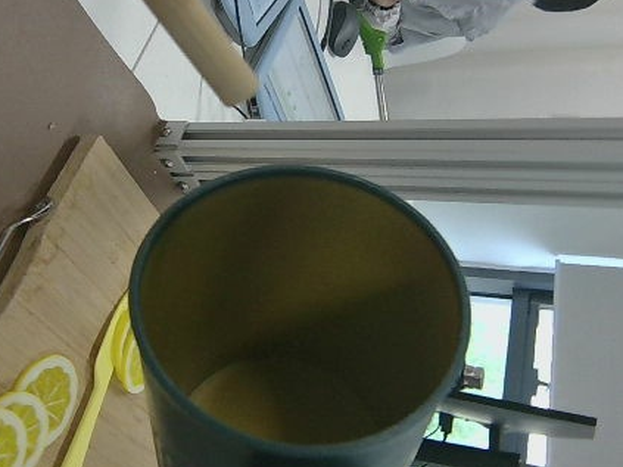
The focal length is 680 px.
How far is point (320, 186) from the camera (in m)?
0.184
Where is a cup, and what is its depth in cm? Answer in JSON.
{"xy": [299, 301], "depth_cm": 20.7}
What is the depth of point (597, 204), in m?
0.457
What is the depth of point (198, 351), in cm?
20.9
